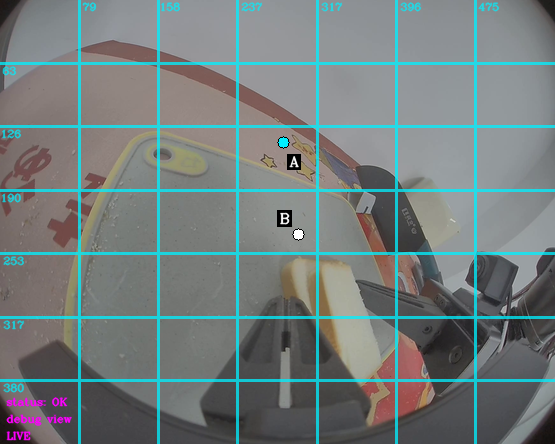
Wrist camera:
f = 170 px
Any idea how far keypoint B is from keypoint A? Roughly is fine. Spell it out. one hundred fifty-four millimetres
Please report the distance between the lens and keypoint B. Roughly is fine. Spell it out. one hundred thirty-four millimetres
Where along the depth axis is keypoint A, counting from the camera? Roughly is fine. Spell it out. two hundred twenty-four millimetres
